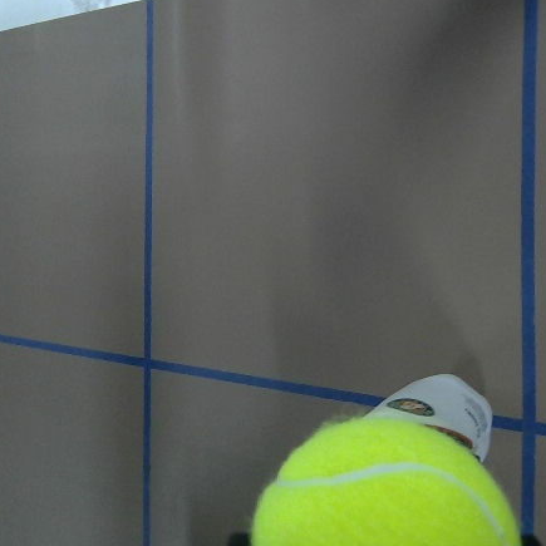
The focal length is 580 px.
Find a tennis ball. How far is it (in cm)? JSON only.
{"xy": [370, 482], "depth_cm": 14.1}
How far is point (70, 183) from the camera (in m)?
0.69
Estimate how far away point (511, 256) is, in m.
0.46
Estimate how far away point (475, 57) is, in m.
0.47
